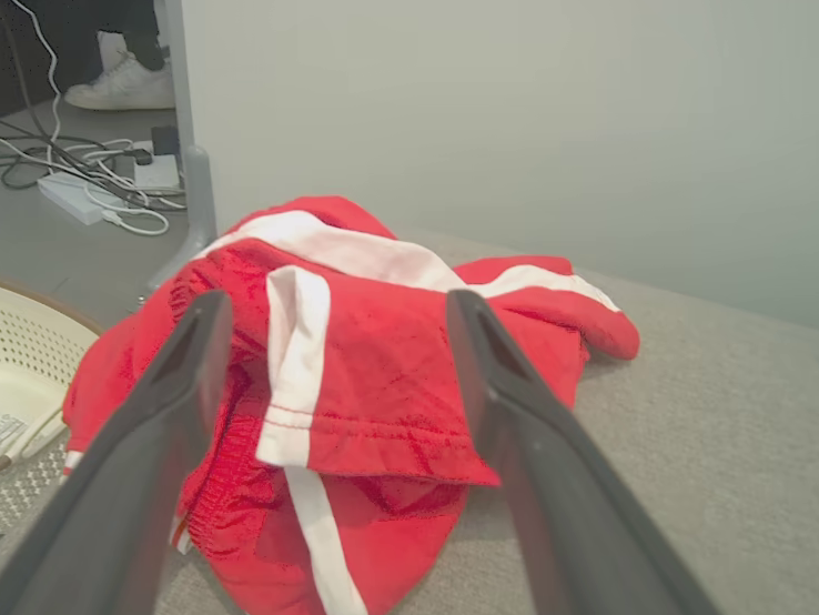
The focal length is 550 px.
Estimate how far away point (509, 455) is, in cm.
7.6
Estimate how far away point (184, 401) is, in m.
0.081
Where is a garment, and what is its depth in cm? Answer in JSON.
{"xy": [359, 400], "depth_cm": 18.0}
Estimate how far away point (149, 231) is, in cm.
102.6
